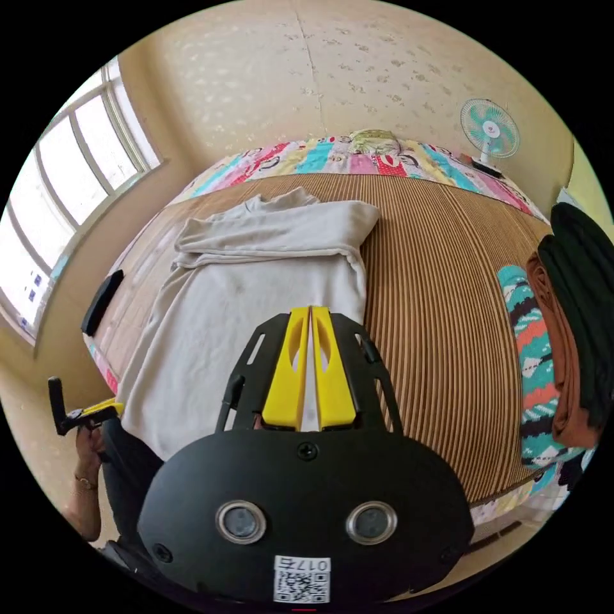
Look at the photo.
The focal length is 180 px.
Q: please estimate depth for point (450, 256)
A: 9.5 in
Q: What distance separates point (252, 180) from the camera?
A: 21.8 in
Q: What's the camera depth reading for point (344, 238)?
A: 9.8 in
Q: Depth check: which is nearer the camera, point (384, 436) or point (235, 240)?
A: point (384, 436)
Q: Tell me the distance from the viewpoint to point (385, 263).
A: 10.2 in
Q: How far does the camera sit from point (229, 183)?
A: 23.7 in
Q: Please give distance of point (450, 256) from point (252, 180).
A: 27.1 in
